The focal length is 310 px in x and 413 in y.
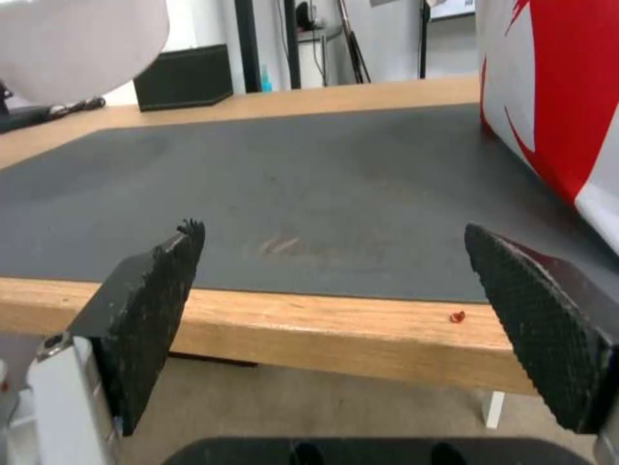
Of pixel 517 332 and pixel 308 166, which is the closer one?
pixel 517 332

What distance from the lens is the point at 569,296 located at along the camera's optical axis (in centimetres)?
8.0

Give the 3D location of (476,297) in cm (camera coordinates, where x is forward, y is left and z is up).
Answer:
(18.3, -9.8, -2.9)

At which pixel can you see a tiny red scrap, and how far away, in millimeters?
(457, 317), 179 millimeters

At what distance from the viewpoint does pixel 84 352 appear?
69 mm

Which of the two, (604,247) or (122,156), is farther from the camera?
(122,156)

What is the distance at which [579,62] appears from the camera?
179 mm

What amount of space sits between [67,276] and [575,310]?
0.302 metres

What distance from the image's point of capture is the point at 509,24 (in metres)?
0.227

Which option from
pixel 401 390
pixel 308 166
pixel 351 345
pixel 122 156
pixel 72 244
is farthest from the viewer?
pixel 401 390

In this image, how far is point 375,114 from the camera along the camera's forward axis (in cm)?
50.6

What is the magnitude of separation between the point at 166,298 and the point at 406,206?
21.5cm

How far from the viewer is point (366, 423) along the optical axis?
99.6 cm

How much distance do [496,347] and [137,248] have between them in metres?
0.262

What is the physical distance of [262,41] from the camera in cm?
125.8

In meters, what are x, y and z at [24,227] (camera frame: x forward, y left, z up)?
(0.314, 0.287, 0.003)

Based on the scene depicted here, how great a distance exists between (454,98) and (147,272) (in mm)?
566

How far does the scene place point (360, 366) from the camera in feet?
0.617
